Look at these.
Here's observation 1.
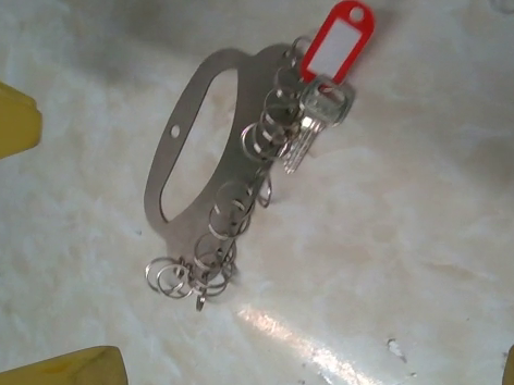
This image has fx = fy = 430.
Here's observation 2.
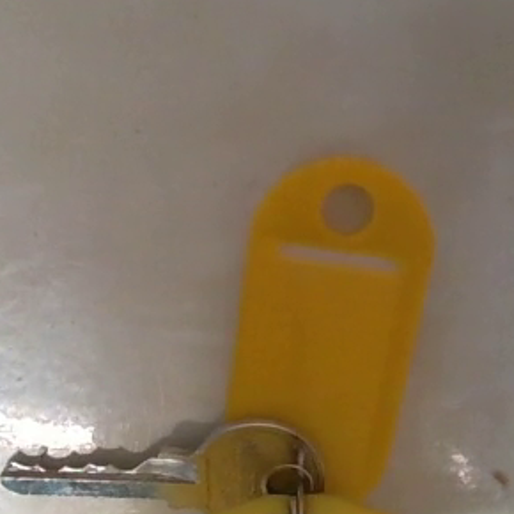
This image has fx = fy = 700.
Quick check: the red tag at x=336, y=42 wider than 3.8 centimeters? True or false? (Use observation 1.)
False.
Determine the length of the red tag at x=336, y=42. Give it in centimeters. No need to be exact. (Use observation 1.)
Roughly 4 centimeters at its longest.
